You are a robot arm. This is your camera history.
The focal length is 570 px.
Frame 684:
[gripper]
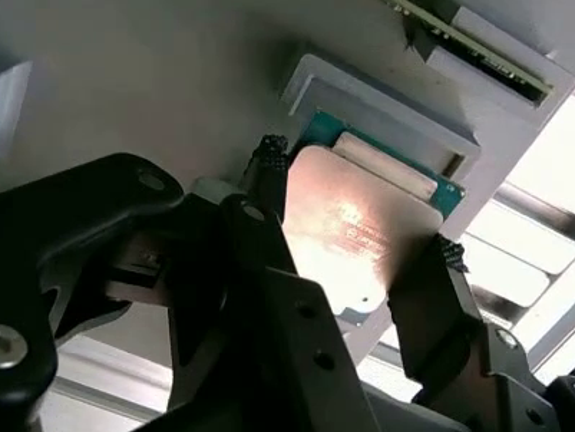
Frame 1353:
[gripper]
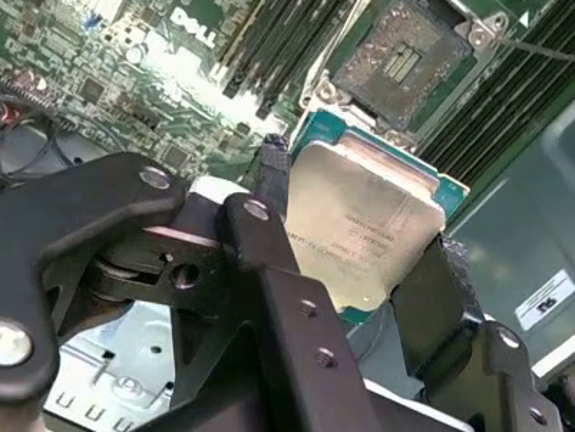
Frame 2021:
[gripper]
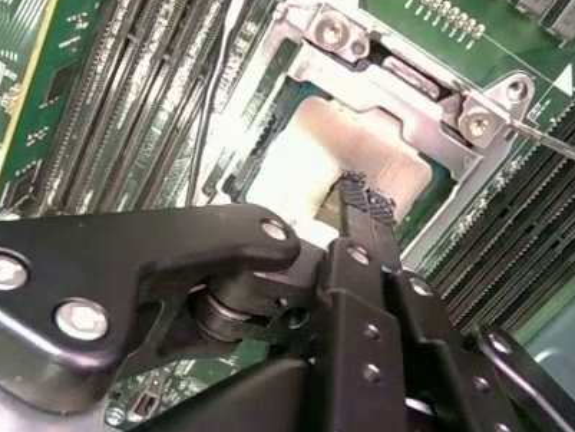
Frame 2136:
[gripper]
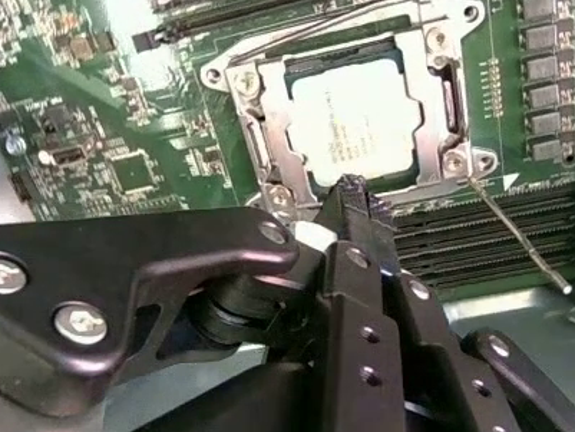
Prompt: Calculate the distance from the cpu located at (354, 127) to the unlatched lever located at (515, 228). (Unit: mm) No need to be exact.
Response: My estimate is 80 millimetres.

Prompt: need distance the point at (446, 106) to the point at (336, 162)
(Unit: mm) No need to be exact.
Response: roughly 45 millimetres

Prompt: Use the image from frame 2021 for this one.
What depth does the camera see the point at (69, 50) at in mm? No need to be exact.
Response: About 142 millimetres.

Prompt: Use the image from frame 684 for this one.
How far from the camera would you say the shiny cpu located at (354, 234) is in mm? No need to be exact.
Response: The camera is 147 millimetres from the shiny cpu located at (354, 234).

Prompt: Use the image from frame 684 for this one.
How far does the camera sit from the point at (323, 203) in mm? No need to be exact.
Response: Roughly 143 millimetres.

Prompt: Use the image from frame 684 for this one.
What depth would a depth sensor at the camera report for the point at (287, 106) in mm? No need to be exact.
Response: Estimated at 160 millimetres.

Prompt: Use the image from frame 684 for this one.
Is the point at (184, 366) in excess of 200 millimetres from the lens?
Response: no

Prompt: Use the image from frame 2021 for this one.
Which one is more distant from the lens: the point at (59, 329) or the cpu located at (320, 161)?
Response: the cpu located at (320, 161)

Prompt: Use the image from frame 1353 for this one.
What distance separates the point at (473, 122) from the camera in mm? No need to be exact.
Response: Roughly 323 millimetres from the viewpoint.

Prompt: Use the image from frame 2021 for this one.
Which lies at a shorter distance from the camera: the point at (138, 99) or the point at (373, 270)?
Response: The point at (373, 270) is closer to the camera.

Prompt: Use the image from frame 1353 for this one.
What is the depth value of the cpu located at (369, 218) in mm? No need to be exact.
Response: It's roughly 145 millimetres from the lens.

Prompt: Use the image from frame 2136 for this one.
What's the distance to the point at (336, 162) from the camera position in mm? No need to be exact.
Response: 218 millimetres.

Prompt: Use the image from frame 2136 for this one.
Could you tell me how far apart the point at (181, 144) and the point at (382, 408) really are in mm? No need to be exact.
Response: ~173 millimetres

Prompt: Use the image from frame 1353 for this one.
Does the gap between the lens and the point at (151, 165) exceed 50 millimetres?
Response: yes

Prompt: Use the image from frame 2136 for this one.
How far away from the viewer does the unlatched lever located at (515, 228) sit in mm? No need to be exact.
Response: Around 229 millimetres.

